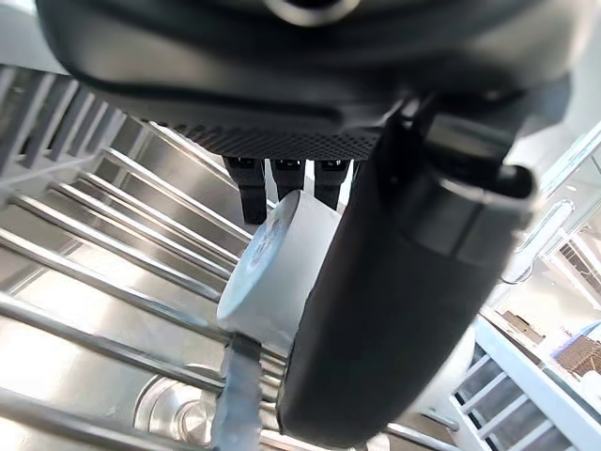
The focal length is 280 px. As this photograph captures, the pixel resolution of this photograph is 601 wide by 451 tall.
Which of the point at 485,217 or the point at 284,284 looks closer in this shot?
the point at 485,217

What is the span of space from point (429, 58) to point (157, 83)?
4.1 centimetres

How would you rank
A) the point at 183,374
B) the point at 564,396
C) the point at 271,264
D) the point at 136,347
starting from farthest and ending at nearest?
the point at 564,396
the point at 136,347
the point at 183,374
the point at 271,264

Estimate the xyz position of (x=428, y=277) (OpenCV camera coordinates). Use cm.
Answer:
(2.0, 0.7, 4.9)

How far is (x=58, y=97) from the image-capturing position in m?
0.116

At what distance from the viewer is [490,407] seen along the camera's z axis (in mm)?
224

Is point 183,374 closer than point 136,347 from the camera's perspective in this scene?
Yes

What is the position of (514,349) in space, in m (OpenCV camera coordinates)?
(0.183, 0.102, 0.259)

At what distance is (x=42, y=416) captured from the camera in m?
0.086

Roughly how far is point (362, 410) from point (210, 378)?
70 mm

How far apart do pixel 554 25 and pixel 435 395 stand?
116 millimetres

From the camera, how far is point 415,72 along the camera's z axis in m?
0.041

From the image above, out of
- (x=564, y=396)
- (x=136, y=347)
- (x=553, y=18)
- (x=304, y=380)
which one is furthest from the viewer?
(x=564, y=396)

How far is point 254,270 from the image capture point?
0.107 m

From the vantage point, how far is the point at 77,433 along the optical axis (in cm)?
9.1

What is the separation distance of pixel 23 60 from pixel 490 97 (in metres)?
0.147

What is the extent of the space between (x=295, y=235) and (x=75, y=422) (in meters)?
0.096

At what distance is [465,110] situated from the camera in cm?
4.3

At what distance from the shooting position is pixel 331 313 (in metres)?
0.060

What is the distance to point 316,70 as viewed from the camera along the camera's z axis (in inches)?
1.62

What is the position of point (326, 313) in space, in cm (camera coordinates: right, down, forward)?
(0.2, 1.6, 6.1)

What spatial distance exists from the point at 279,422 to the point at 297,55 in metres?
0.092

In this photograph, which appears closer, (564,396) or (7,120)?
(7,120)
